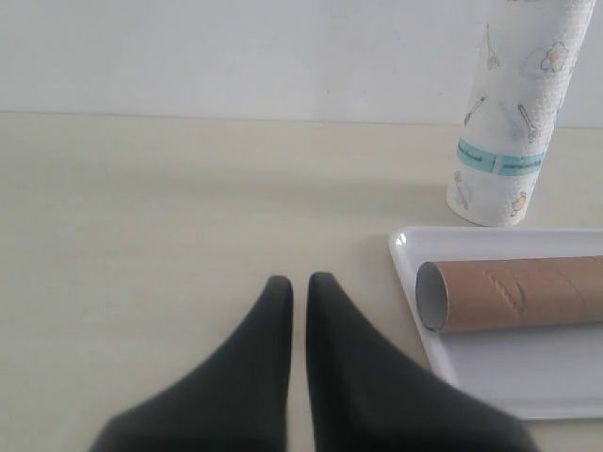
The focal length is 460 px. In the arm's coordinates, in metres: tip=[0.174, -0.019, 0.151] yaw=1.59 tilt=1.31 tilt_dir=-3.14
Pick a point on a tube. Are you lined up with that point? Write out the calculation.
Tube: pixel (518, 295)
Where the gripper would land if it went straight down: below the image
Offset right in the image ≈ 0.160 m
Offset up in the image ≈ 0.150 m
Image right, in the arm's axes = (cos(yaw), sin(yaw)) = (cos(1.59), sin(1.59)) = (-0.019, 1.000)
Image up, in the arm's axes = (-sin(yaw), cos(yaw)) = (-1.000, -0.019)
Move = offset right · image right + offset up · image up = 0.160 · (-0.019, 1.000) + 0.150 · (-1.000, -0.019) = (-0.153, 0.157) m
New position = tip + move = (0.174, -0.019) + (-0.153, 0.157) = (0.021, 0.138) m
Distance to move = √((-0.153)² + 0.157²) = 0.219 m
Lined up (within 0.02 m)? 0.219 ≥ 0.02, so no
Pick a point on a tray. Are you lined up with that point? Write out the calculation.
Tray: pixel (529, 378)
Where the gripper would land if it went straight down: below the image
Offset right in the image ≈ 0.166 m
Offset up in the image ≈ 0.113 m
Image right, in the arm's axes = (cos(yaw), sin(yaw)) = (cos(1.59), sin(1.59)) = (-0.019, 1.000)
Image up, in the arm's axes = (-sin(yaw), cos(yaw)) = (-1.000, -0.019)
Move = offset right · image right + offset up · image up = 0.166 · (-0.019, 1.000) + 0.113 · (-1.000, -0.019) = (-0.116, 0.164) m
New position = tip + move = (0.174, -0.019) + (-0.116, 0.164) = (0.058, 0.145) m
Distance to move = √((-0.116)² + 0.164²) = 0.201 m
Lined up (within 0.02 m)? 0.201 ≥ 0.02, so no
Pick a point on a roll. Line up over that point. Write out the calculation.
Roll: pixel (513, 113)
Where the gripper would land if it went straight down: below the image
Offset right in the image ≈ 0.192 m
Offset up in the image ≈ 0.306 m
Image right, in the arm's axes = (cos(yaw), sin(yaw)) = (cos(1.59), sin(1.59)) = (-0.019, 1.000)
Image up, in the arm's axes = (-sin(yaw), cos(yaw)) = (-1.000, -0.019)
Move = offset right · image right + offset up · image up = 0.192 · (-0.019, 1.000) + 0.306 · (-1.000, -0.019) = (-0.310, 0.186) m
New position = tip + move = (0.174, -0.019) + (-0.310, 0.186) = (-0.136, 0.167) m
Distance to move = √((-0.310)² + 0.186²) = 0.362 m
Lined up before the move (within 0.02 m)? 0.362 ≥ 0.02, so no
